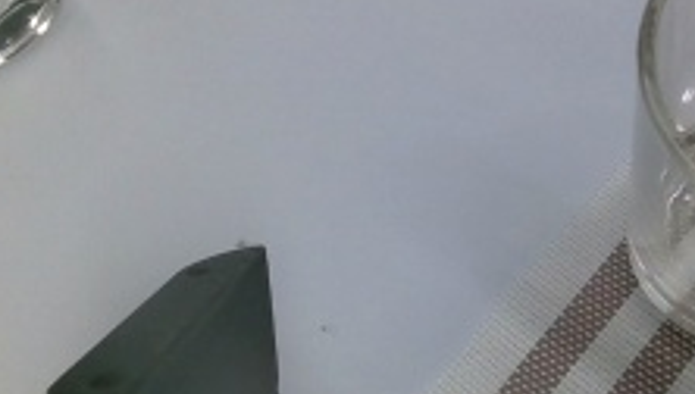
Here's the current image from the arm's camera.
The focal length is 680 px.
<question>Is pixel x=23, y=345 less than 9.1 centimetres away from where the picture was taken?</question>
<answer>no</answer>
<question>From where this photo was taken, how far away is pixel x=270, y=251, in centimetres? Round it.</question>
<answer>approx. 22 centimetres</answer>
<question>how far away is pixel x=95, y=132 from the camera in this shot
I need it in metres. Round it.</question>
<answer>approx. 0.26 metres</answer>
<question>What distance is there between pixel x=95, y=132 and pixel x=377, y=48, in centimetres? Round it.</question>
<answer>approx. 10 centimetres</answer>
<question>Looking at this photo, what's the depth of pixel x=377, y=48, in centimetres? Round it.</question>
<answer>approx. 24 centimetres</answer>
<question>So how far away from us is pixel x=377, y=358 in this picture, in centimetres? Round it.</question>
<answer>approx. 19 centimetres</answer>
